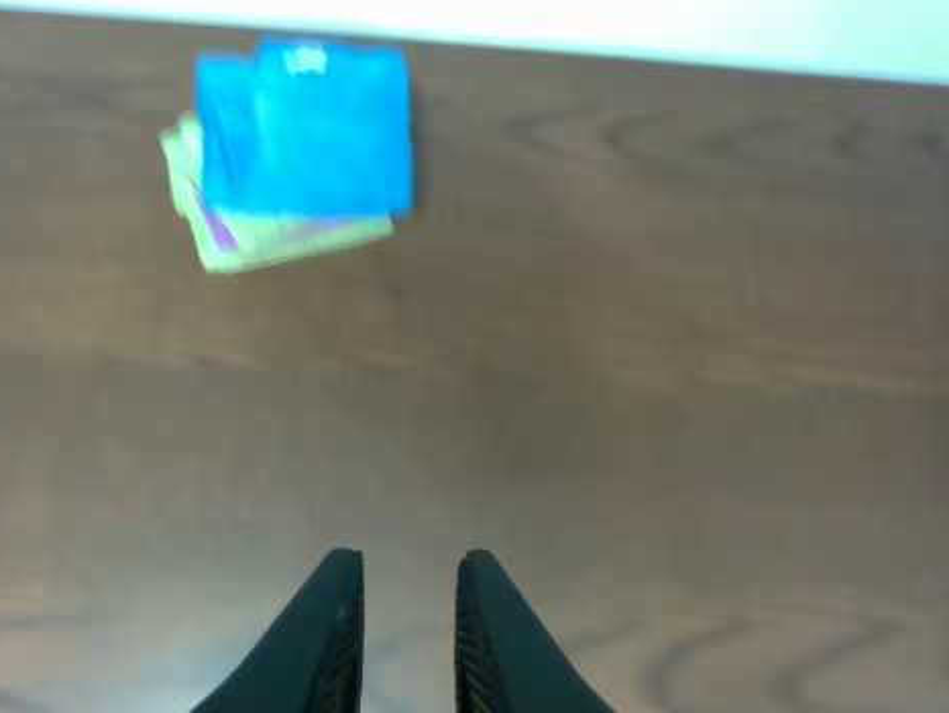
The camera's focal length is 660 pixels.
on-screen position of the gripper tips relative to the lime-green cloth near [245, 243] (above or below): below
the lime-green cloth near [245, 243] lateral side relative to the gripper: left
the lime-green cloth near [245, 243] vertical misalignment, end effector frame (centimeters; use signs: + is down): 7.7
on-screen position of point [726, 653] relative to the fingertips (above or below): below
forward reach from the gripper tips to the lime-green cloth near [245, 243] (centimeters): 41.2
